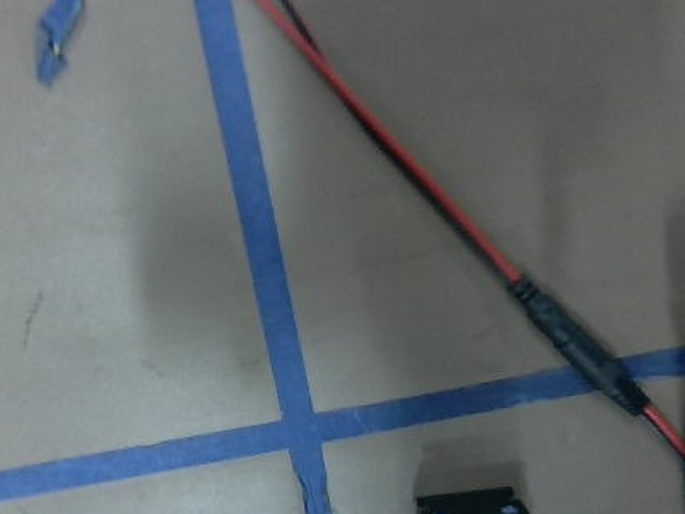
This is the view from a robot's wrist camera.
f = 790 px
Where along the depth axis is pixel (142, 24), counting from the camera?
9 in

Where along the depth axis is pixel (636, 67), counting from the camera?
9 in

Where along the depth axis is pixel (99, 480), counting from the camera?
9 in

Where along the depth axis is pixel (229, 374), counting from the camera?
9 in

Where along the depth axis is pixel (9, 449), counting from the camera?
9 in

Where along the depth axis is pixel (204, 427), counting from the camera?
9 in

